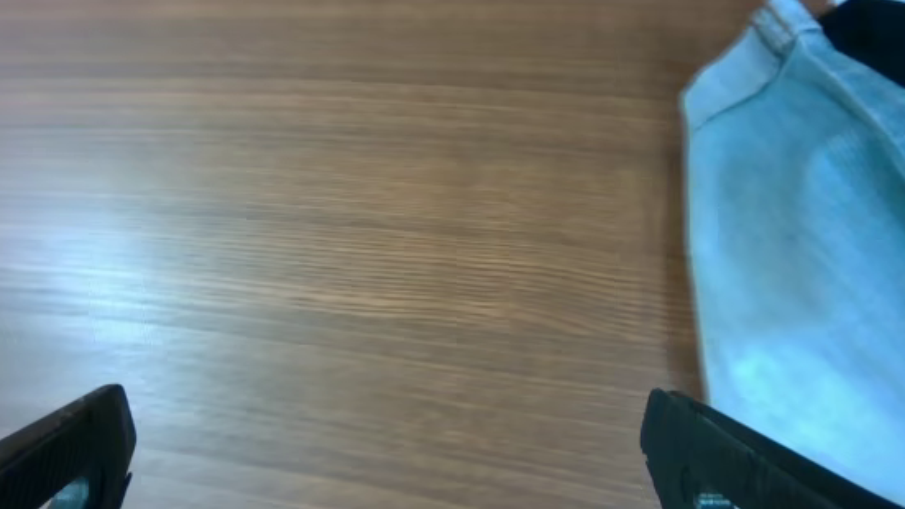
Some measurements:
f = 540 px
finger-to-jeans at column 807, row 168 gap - 23.8 centimetres
